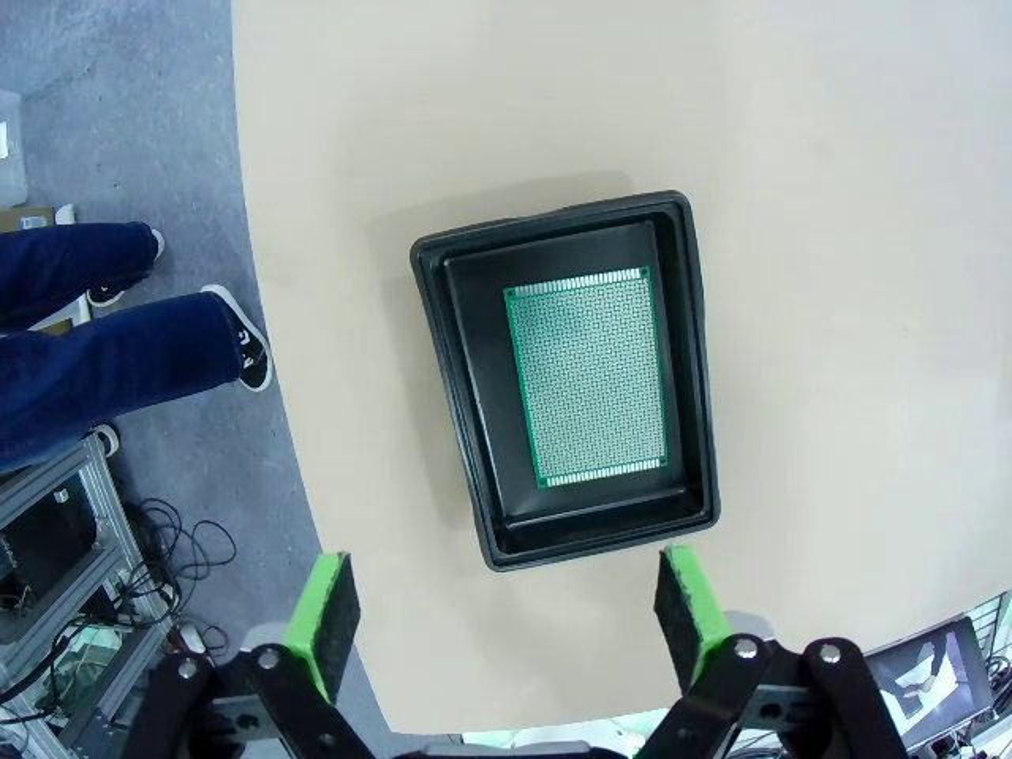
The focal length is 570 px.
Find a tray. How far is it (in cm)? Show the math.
Position in the image: (446, 339)
Opposite edges: (449, 406), (705, 356)
Size in pixels = √((705 - 449)² + (406 - 356)²) = 261 px
Actual size ≈ 13.4 cm
Distance from the camera = focal length · actual size / size in pixels = 570 · 13.4 / 261 = 29.3 cm
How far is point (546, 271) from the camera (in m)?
0.29
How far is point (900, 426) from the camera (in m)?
0.33
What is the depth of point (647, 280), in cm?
29.5
